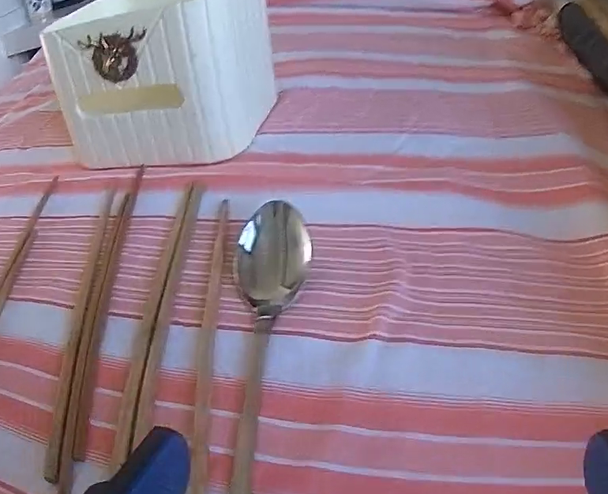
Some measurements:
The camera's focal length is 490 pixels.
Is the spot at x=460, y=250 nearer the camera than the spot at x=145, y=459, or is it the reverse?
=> The spot at x=145, y=459.
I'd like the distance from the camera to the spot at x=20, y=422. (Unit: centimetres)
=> Around 20.5 cm.
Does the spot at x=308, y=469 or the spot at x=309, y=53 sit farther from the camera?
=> The spot at x=309, y=53.
